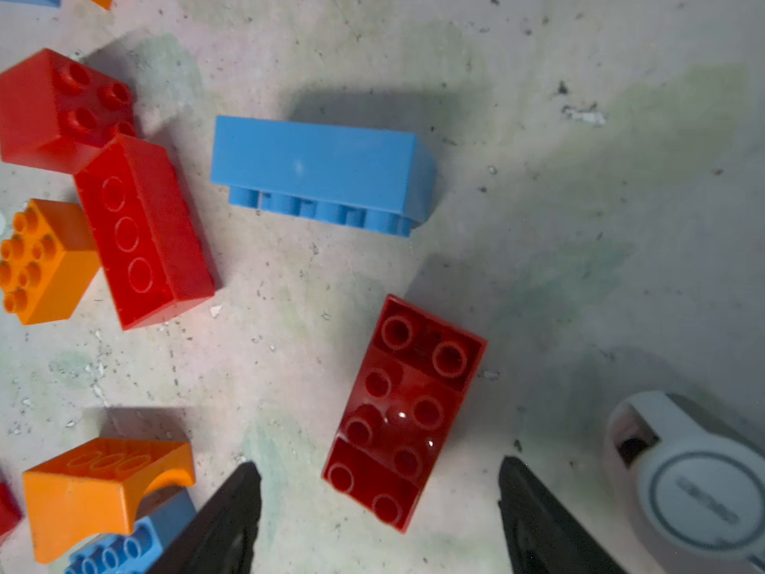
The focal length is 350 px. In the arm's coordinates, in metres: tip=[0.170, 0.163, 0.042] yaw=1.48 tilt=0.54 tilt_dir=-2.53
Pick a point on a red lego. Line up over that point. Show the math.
Red lego: pixel (401, 415)
Going straight down, the gripper lands at: (389, 448)
Gap right in the picture ≈ 0.003 m
Gap up in the picture ≈ 0.010 m
Picture right, in the arm's axes = (cos(yaw), sin(yaw)) = (cos(1.48), sin(1.48)) = (0.091, 0.996)
Picture up, in the arm's axes = (-sin(yaw), cos(yaw)) = (-0.996, 0.091)
Move = gap right · picture right + gap up · picture up = 0.003 · (0.091, 0.996) + 0.010 · (-0.996, 0.091) = (-0.010, 0.004) m
New position = tip + move = (0.170, 0.163) + (-0.010, 0.004) = (0.160, 0.167) m
Distance to move = √((-0.010)² + 0.004²) = 0.011 m
Lined up before the move (within 0.02 m)? 0.011 < 0.02, so yes
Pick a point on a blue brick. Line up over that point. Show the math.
Blue brick: pixel (321, 174)
Going straight down, the gripper lands at: (389, 448)
Gap right in the picture ≈ -0.016 m
Gap up in the picture ≈ 0.077 m
Picture right, in the arm's axes = (cos(yaw), sin(yaw)) = (cos(1.48), sin(1.48)) = (0.091, 0.996)
Picture up, in the arm's axes = (-sin(yaw), cos(yaw)) = (-0.996, 0.091)
Move = gap right · picture right + gap up · picture up = -0.016 · (0.091, 0.996) + 0.077 · (-0.996, 0.091) = (-0.078, -0.009) m
New position = tip + move = (0.170, 0.163) + (-0.078, -0.009) = (0.092, 0.154) m
Distance to move = √((-0.078)² + (-0.009)²) = 0.079 m
Lined up before the move (within 0.02 m)? 0.079 ≥ 0.02, so no
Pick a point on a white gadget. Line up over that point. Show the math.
White gadget: pixel (707, 490)
Going straight down, the gripper lands at: (389, 448)
Gap right in the picture ≈ 0.075 m
Gap up in the picture ≈ 0.009 m (measured in the arm's xy plane; from this camera angle, the point appears below the landing spot)
Picture right, in the arm's axes = (cos(yaw), sin(yaw)) = (cos(1.48), sin(1.48)) = (0.091, 0.996)
Picture up, in the arm's axes = (-sin(yaw), cos(yaw)) = (-0.996, 0.091)
Move = gap right · picture right + gap up · picture up = 0.075 · (0.091, 0.996) + 0.009 · (-0.996, 0.091) = (-0.002, 0.076) m
New position = tip + move = (0.170, 0.163) + (-0.002, 0.076) = (0.168, 0.239) m
Distance to move = √((-0.002)² + 0.076²) = 0.076 m
Lined up before the move (within 0.02 m)? 0.076 ≥ 0.02, so no
